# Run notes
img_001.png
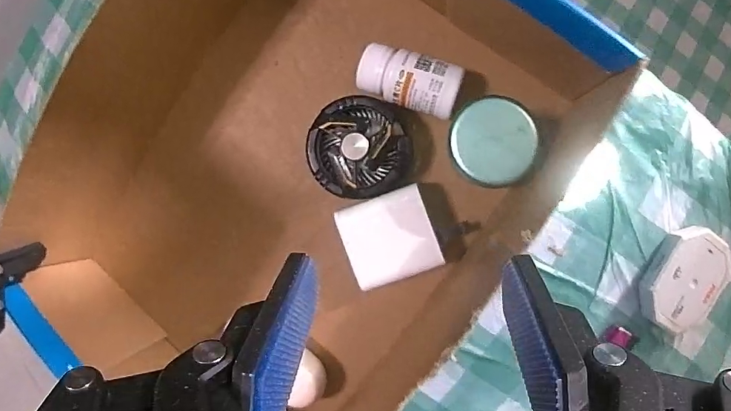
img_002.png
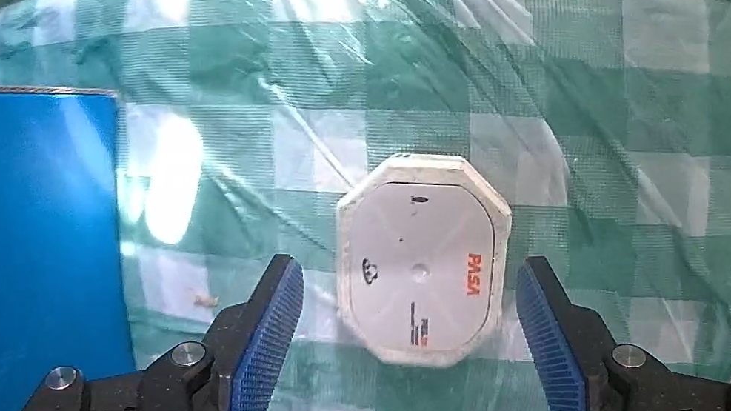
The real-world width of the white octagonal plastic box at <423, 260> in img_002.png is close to 2.0 inches.
